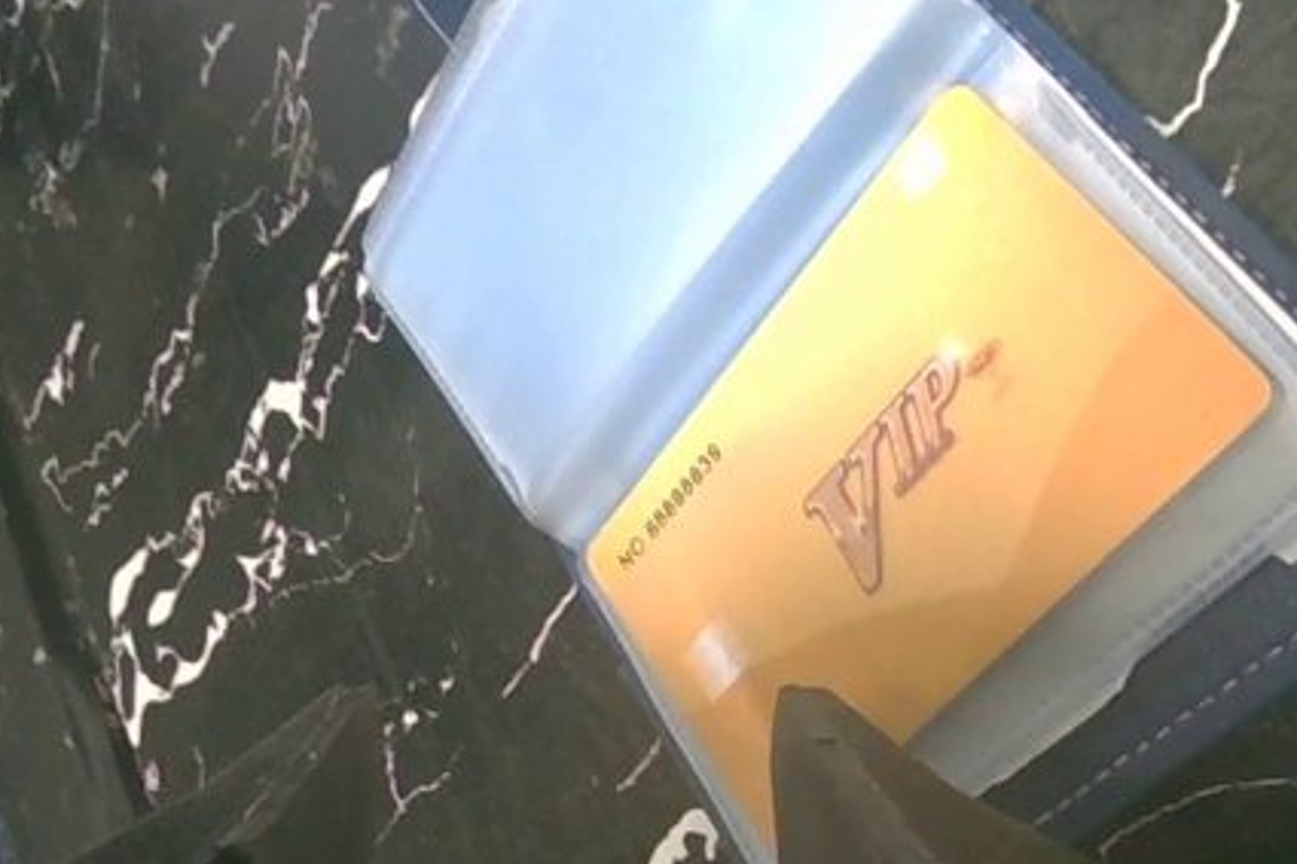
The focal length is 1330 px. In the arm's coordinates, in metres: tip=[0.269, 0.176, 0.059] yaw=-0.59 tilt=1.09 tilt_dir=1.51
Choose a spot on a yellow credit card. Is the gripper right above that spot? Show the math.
Yellow credit card: pixel (981, 392)
Where the gripper would land: (814, 680)
Gap right in the picture ~ 0.032 m
Gap up in the picture ~ 0.036 m
Picture right, in the arm's axes = (cos(yaw), sin(yaw)) = (cos(-0.59), sin(-0.59)) = (0.831, -0.556)
Picture up, in the arm's axes = (-sin(yaw), cos(yaw)) = (0.556, 0.831)
Move = gap right * picture right + gap up * picture up = 0.032 * (0.831, -0.556) + 0.036 * (0.556, 0.831) = (0.047, 0.012) m
Target = tip + move = (0.269, 0.176) + (0.047, 0.012) = (0.316, 0.188) m
Length of the move = sqrt(0.047**2 + 0.012**2) = 0.049 m
Lined up (within 0.02 m)? 0.049 >= 0.02, so no
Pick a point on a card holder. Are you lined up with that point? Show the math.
Card holder: pixel (672, 233)
Where the gripper would land: (814, 680)
Gap right in the picture ~ -0.012 m
Gap up in the picture ~ 0.062 m
Picture right, in the arm's axes = (cos(yaw), sin(yaw)) = (cos(-0.59), sin(-0.59)) = (0.831, -0.556)
Picture up, in the arm's axes = (-sin(yaw), cos(yaw)) = (0.556, 0.831)
Move = gap right * picture right + gap up * picture up = -0.012 * (0.831, -0.556) + 0.062 * (0.556, 0.831) = (0.025, 0.058) m
Target = tip + move = (0.269, 0.176) + (0.025, 0.058) = (0.294, 0.234) m
Length of the move = sqrt(0.025**2 + 0.058**2) = 0.063 m
Lined up (within 0.02 m)? 0.063 >= 0.02, so no
